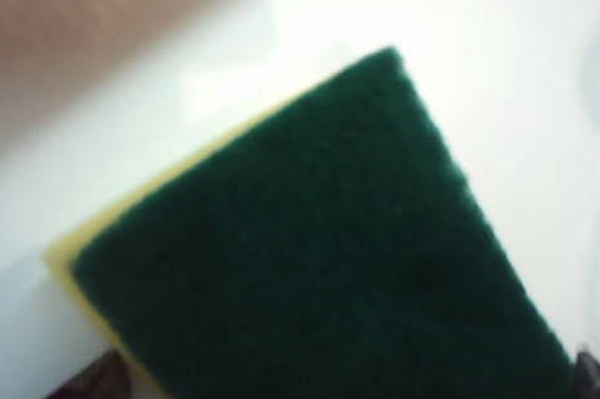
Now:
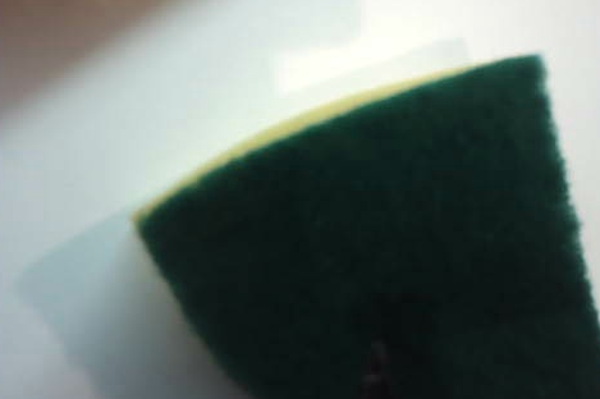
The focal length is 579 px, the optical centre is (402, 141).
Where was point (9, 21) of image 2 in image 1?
[18, 60]
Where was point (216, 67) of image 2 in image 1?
[199, 97]
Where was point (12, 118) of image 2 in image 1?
[22, 146]
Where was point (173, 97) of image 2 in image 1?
[162, 125]
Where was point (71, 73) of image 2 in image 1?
[73, 105]
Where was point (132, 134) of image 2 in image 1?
[128, 158]
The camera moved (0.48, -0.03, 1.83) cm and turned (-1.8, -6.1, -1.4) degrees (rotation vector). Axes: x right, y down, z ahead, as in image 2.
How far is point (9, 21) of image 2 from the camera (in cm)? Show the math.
Match in image 1: (18, 60)
Lens distortion: small
Without the rotation = (18, 60) rotated by (1.8, 6.1, 1.4) degrees = (102, 39)
Parallax in x = 102 - 9 = 93 px
Pixels from centre = 102 - 402 = -300 px
Depth = (focal length * move right - pixels from centre * move ahead) / parallax = (579 * 0.48 - (-300) * 1.83) / 93 = (277.92 - (-549)) / 93 = 826.92 / 93 = 8.9 cm
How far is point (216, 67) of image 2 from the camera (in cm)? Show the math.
Match in image 1: (199, 97)
Lens distortion: small
Without the rotation = (199, 97) rotated by (1.8, 6.1, 1.4) degrees = (267, 76)
Parallax in x = 267 - 216 = 51 px
Pixels from centre = 267 - 402 = -135 px
Depth = (focal length * move right - pixels from centre * move ahead) / parallax = (579 * 0.48 - (-135) * 1.83) / 51 = (277.92 - (-247.05)) / 51 = 524.97 / 51 = 10.3 cm
